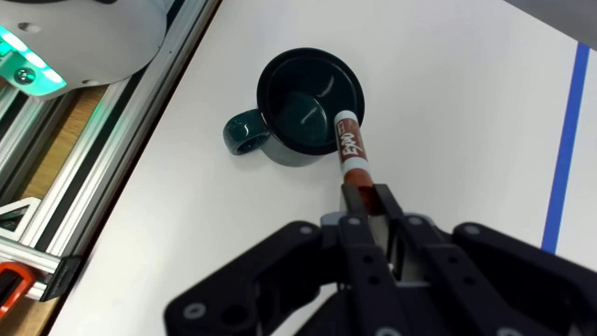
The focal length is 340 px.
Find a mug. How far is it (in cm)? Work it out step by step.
Location: (309, 89)
Opposite edges: (270, 158), (338, 58)
Size in pixels = sqrt((338 - 270)^2 + (158 - 58)^2) = 121 px
Real size: about 12.3 cm
Depth = focal length * real size / size in pixels = 340 * 12.3 / 121 = 34.6 cm
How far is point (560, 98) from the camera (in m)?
0.50
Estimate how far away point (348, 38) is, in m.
0.44
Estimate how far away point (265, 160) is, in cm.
38.8
